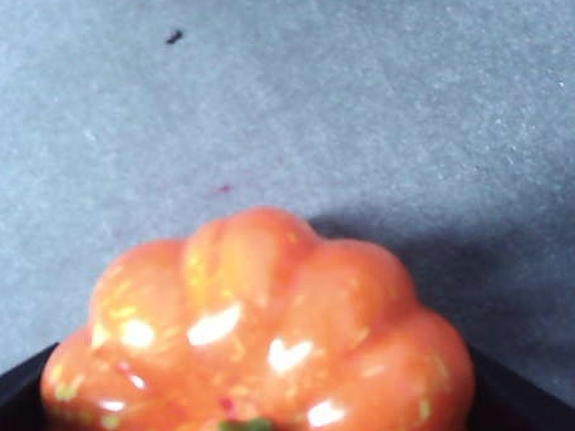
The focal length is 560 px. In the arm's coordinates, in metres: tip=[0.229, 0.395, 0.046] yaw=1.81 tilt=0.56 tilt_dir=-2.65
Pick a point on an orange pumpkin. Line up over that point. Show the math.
Orange pumpkin: pixel (259, 372)
Spot straight below the gripper: (258, 359)
Gap right in the picture ~ 0.005 m
Gap up in the picture ~ 0.001 m
Picture right, in the arm's axes = (cos(yaw), sin(yaw)) = (cos(1.81), sin(1.81)) = (-0.237, 0.972)
Picture up, in the arm's axes = (-sin(yaw), cos(yaw)) = (-0.972, -0.237)
Move = gap right * picture right + gap up * picture up = 0.005 * (-0.237, 0.972) + 0.001 * (-0.972, -0.237) = (-0.002, 0.005) m
New position = tip + move = (0.229, 0.395) + (-0.002, 0.005) = (0.227, 0.400) m
Distance to move = sqrt((-0.002)**2 + 0.005**2) = 0.005 m
Lined up to begin with (within 0.02 m)? 0.005 < 0.02, so yes
